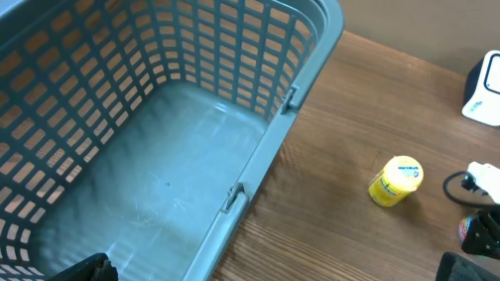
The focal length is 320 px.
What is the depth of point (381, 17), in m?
0.71
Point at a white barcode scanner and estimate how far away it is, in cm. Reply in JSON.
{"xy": [497, 76], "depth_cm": 62.5}
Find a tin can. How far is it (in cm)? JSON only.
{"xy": [396, 182], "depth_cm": 47.7}
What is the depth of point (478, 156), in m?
0.62
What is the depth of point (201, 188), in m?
0.50
